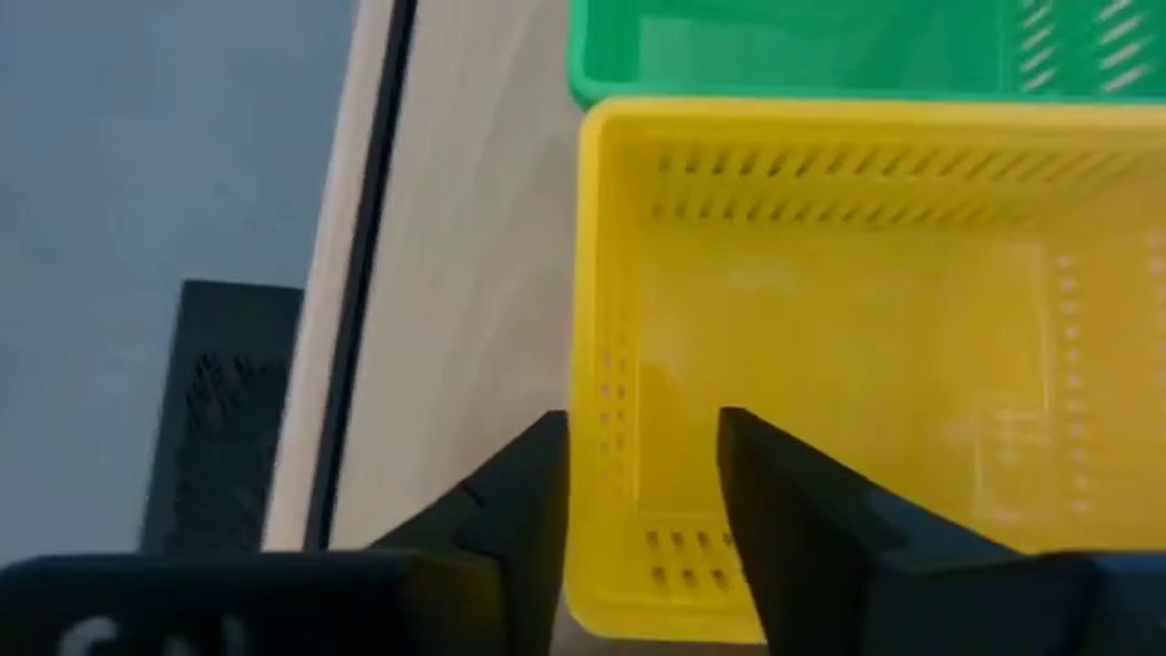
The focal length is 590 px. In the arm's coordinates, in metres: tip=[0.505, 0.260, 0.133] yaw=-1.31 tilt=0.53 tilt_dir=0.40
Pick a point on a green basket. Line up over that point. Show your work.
Green basket: at (820, 48)
Going straight down, the gripper lands at: (642, 436)
Gap right in the image ~ 0.062 m
Gap up in the image ~ 0.127 m
Image right, in the arm's axes = (cos(yaw), sin(yaw)) = (cos(-1.31), sin(-1.31)) = (0.258, -0.966)
Image up, in the arm's axes = (-sin(yaw), cos(yaw)) = (0.966, 0.258)
Move = gap right * image right + gap up * image up = 0.062 * (0.258, -0.966) + 0.127 * (0.966, 0.258) = (0.139, -0.027) m
Target = tip + move = (0.505, 0.260) + (0.139, -0.027) = (0.644, 0.233) m
Length of the move = sqrt(0.139**2 + (-0.027)**2) = 0.142 m
Lined up already (within 0.02 m)? 0.142 >= 0.02, so no
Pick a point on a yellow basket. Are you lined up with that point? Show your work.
Yellow basket: at (871, 270)
Going straight down, the gripper lands at: (642, 436)
Gap right in the image ~ 0.070 m
Gap up in the image ~ 0.050 m
Image right, in the arm's axes = (cos(yaw), sin(yaw)) = (cos(-1.31), sin(-1.31)) = (0.258, -0.966)
Image up, in the arm's axes = (-sin(yaw), cos(yaw)) = (0.966, 0.258)
Move = gap right * image right + gap up * image up = 0.070 * (0.258, -0.966) + 0.050 * (0.966, 0.258) = (0.066, -0.055) m
Target = tip + move = (0.505, 0.260) + (0.066, -0.055) = (0.571, 0.205) m
Length of the move = sqrt(0.066**2 + (-0.055)**2) = 0.086 m
Lined up (within 0.02 m)? 0.086 >= 0.02, so no
